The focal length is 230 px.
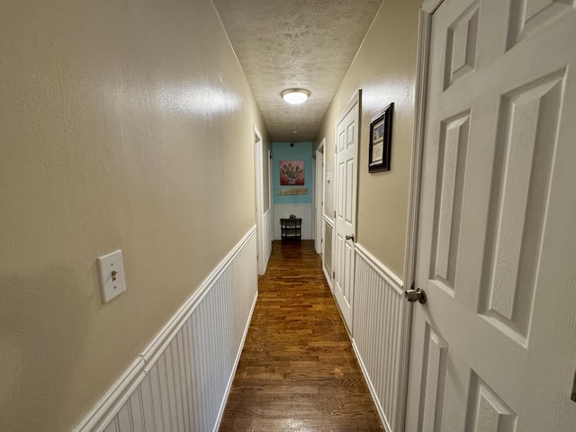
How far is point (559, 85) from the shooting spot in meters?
0.48

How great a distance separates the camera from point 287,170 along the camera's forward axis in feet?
17.9

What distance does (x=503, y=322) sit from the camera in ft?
1.98

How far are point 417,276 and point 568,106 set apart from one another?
0.73 meters

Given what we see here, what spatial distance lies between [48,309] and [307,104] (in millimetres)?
3133

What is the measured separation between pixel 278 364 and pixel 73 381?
5.19ft

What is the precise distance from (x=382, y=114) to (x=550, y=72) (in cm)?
89

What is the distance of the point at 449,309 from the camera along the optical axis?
2.62ft

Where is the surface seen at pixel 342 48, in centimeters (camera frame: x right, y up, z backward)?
(41, 127, -177)

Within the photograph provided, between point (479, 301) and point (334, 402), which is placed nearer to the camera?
point (479, 301)

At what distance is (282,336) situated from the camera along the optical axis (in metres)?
2.13

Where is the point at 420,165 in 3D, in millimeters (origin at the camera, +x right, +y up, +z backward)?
(551, 211, -967)

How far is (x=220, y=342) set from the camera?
1403 mm

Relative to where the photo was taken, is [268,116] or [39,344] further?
[268,116]

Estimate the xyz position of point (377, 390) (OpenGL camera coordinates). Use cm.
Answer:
(55, -106, -142)

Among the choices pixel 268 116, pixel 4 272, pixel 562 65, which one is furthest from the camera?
pixel 268 116

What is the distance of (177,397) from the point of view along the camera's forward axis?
34.9 inches

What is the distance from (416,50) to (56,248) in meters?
1.37

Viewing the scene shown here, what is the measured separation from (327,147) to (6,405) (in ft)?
11.4

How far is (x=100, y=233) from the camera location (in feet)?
1.78

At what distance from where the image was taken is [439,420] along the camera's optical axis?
33.9 inches

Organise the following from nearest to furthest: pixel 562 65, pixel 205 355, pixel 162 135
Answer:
1. pixel 562 65
2. pixel 162 135
3. pixel 205 355

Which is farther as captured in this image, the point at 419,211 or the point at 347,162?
the point at 347,162
